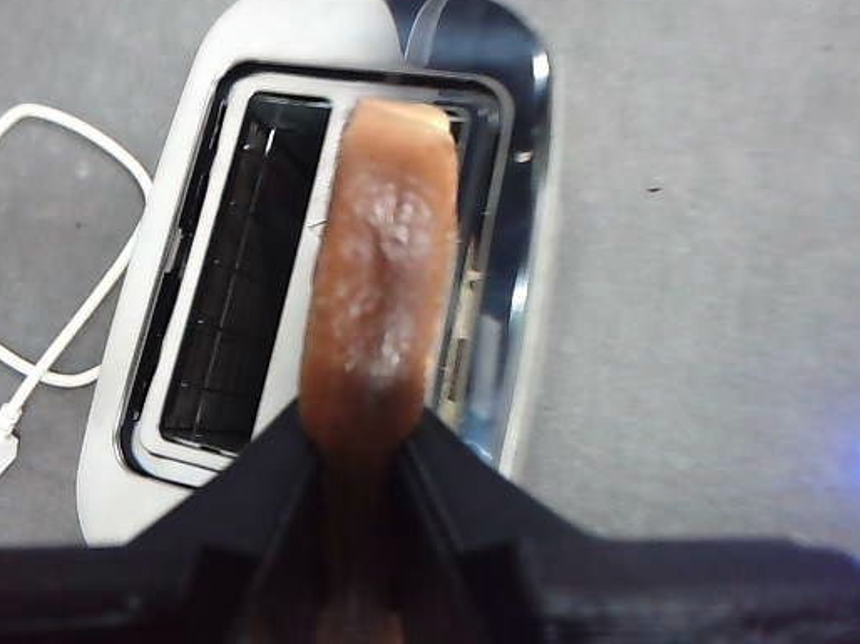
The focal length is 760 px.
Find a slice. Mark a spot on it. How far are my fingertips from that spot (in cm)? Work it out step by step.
Where the fingertips would meet: pixel (361, 426), depth ~ 12.3 cm
Slice: pixel (375, 285), depth ~ 9.4 cm
Forward = object depth - fingertip depth = 9.4 - 12.3 = -2.9 cm
Right of the fingertips ~ 0.2 cm
Down from the fingertips ~ -2.4 cm
Straight-line distance = sqrt(forward**2 + right**2 + down**2) = sqrt((-2.9)**2 + 0.2**2 + (-2.4)**2) = 3.8 cm
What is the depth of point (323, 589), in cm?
10.7
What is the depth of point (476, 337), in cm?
26.0
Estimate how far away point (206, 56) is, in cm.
31.8
